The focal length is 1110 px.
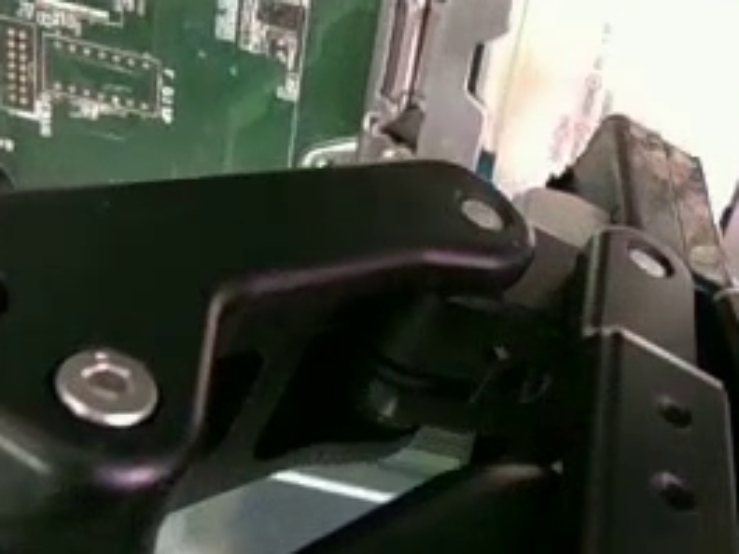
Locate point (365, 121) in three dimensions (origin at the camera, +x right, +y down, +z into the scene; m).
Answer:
(0.000, -0.026, 0.186)

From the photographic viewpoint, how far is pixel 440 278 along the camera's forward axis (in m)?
0.107

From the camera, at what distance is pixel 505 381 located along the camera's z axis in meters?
0.114

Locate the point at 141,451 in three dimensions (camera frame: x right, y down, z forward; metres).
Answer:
(-0.014, 0.011, 0.074)

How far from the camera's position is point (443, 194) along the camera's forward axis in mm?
115

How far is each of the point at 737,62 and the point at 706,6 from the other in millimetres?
10

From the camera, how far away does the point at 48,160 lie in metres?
0.210

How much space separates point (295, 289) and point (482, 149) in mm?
93

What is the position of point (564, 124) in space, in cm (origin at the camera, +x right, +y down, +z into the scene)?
(3.1, -2.4, 17.5)

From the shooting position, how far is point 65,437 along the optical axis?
0.073 meters

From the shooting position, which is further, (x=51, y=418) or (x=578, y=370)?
(x=578, y=370)

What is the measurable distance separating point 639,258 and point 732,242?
67mm

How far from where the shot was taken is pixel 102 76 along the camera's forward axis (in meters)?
0.199

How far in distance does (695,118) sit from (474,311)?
3.08 inches

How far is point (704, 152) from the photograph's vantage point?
173 millimetres

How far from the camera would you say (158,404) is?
7.8 cm

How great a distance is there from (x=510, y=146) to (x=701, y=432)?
9.6cm

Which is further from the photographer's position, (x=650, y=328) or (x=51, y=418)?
(x=650, y=328)

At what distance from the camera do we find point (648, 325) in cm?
10.7
